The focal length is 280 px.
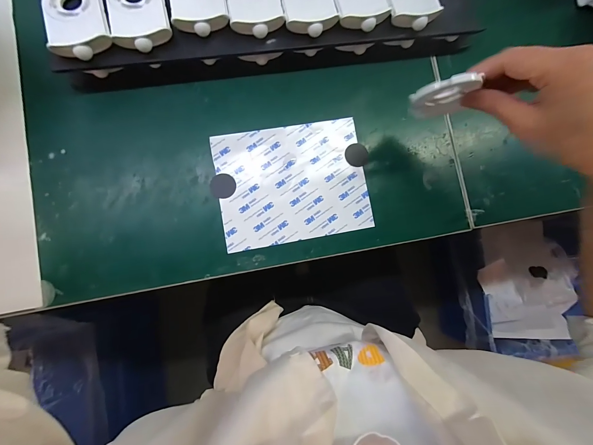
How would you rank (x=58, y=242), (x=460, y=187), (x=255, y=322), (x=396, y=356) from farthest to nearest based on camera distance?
(x=255, y=322) > (x=460, y=187) > (x=58, y=242) > (x=396, y=356)

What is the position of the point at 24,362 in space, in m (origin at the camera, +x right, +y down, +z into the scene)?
(-0.508, 0.261, 0.514)

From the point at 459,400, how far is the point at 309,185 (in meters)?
0.240

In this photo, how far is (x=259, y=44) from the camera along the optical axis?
30.6cm

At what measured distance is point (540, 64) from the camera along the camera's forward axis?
0.195 m

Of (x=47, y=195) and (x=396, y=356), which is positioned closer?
(x=396, y=356)

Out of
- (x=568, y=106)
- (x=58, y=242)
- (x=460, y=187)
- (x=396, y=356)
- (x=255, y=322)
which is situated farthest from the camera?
(x=255, y=322)

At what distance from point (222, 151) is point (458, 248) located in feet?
3.210

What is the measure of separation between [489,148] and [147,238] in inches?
16.94

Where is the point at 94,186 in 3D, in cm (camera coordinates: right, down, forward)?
(-23.0, -4.1, 31.3)

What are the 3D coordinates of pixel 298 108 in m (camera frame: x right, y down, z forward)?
(0.003, -0.139, 0.337)

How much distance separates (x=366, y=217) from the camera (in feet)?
1.075

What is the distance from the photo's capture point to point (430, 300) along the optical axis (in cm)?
121.3

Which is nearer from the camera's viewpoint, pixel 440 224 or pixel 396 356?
pixel 396 356

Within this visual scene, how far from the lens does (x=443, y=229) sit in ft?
1.101

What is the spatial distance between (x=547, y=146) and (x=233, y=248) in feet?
0.987

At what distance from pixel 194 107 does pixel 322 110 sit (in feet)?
0.504

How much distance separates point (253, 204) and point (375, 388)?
0.220 meters

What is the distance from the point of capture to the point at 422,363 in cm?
24.6

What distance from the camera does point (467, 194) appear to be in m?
0.342

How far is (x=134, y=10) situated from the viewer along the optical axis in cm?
29.1

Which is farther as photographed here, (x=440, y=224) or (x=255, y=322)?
(x=255, y=322)

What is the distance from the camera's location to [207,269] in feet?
1.014
